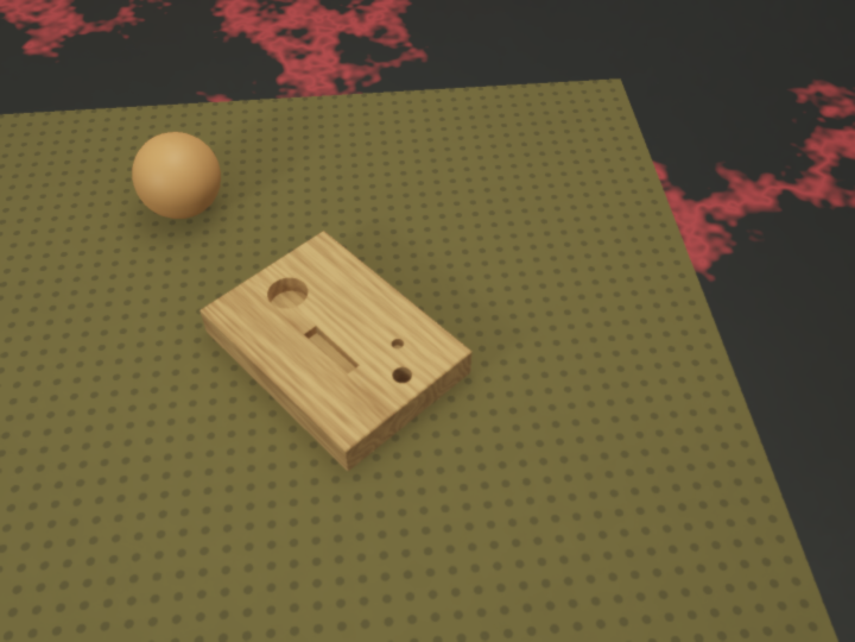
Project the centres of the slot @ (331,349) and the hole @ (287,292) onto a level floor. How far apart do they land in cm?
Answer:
4 cm
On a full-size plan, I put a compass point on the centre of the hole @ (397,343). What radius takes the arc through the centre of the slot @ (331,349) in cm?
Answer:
3 cm
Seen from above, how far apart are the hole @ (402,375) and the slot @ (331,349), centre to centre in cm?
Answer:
3 cm
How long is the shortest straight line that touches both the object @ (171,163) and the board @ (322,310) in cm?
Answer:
5 cm
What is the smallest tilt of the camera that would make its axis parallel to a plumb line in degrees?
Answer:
38°
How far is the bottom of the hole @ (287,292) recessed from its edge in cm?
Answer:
1 cm
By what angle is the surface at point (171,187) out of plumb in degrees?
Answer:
27°
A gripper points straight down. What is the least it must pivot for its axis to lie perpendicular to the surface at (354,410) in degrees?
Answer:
0°
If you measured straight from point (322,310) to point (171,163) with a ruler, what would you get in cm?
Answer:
10 cm
